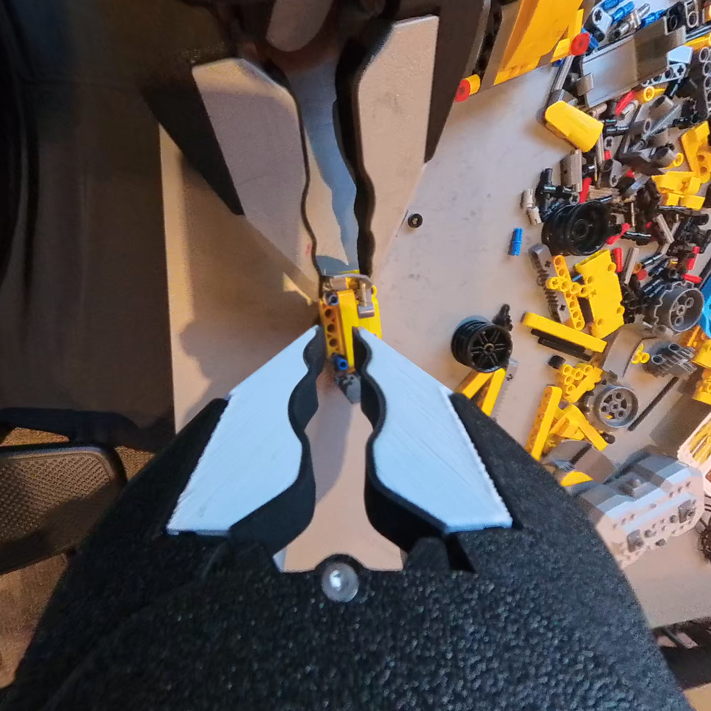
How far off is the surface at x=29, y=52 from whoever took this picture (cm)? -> approximately 19.8 cm
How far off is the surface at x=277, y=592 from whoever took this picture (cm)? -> approximately 4.9 cm
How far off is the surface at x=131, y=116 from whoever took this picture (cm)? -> approximately 21.9 cm
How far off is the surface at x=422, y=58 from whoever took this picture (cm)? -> approximately 10.2 cm
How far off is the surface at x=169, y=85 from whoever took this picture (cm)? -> approximately 8.6 cm
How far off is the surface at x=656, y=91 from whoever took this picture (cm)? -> approximately 21.0 cm
